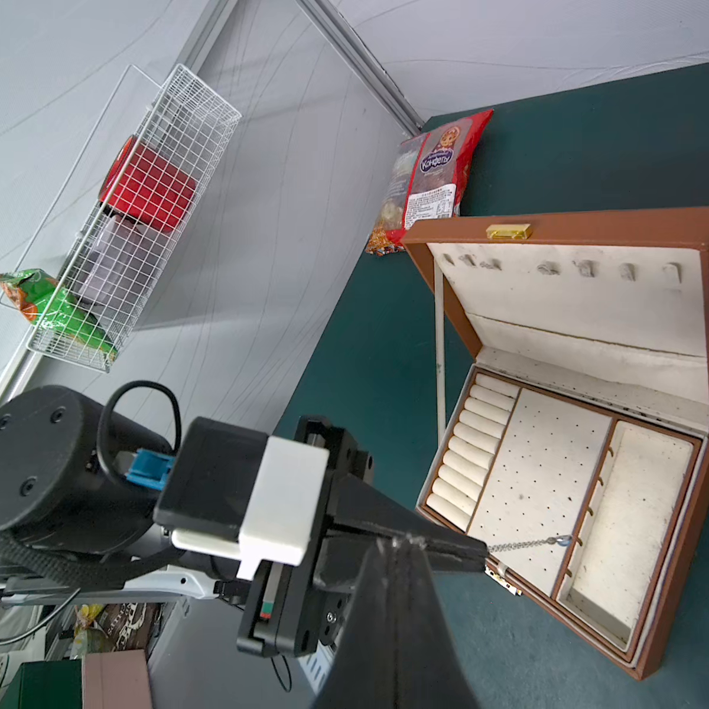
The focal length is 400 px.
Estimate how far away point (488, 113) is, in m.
0.673
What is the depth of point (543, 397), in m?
0.393
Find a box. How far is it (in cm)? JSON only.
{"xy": [581, 449], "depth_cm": 35.2}
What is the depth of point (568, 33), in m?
0.549
